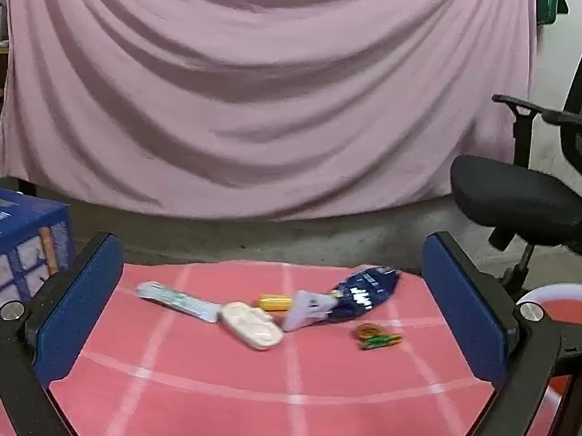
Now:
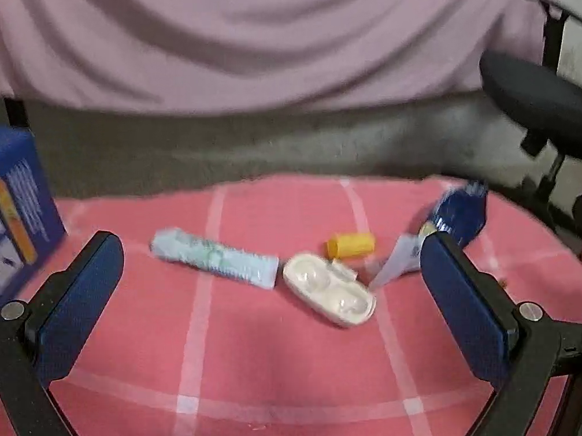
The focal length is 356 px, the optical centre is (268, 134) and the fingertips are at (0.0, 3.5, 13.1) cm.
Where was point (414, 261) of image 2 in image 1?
[318, 314]
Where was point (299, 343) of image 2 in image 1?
[226, 353]
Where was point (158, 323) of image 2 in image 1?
[133, 330]
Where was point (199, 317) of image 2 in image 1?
[160, 331]
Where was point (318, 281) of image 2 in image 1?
[245, 320]
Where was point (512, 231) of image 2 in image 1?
[417, 301]
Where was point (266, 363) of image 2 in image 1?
[201, 359]
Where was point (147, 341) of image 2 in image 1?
[122, 338]
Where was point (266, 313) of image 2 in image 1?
[206, 334]
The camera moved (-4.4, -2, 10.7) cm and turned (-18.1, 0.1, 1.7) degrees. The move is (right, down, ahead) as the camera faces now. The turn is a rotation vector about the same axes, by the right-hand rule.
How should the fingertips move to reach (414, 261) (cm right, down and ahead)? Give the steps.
Same point in image 1: (318, 314)
Lens distortion: too large to triangulate
Depth by eye: about 18.3 cm
Right of the camera: about 8.4 cm
Down from the camera: about 7.3 cm
From the fingertips = (right, down, depth) - fingertips = (8.4, 7.3, 18.3) - (0.0, 3.5, 13.1) = (8.4, 3.8, 5.2) cm
Is that point where the fingertips would close? no
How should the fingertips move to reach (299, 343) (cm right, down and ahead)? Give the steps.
Same point in image 1: (226, 353)
Lens distortion: too large to triangulate
Depth by eye: about 15.1 cm
Right of the camera: about 1.5 cm
Down from the camera: about 10.2 cm
From the fingertips = (right, down, depth) - fingertips = (1.5, 10.2, 15.1) - (0.0, 3.5, 13.1) = (1.5, 6.7, 2.0) cm
Is that point where the fingertips would close? no
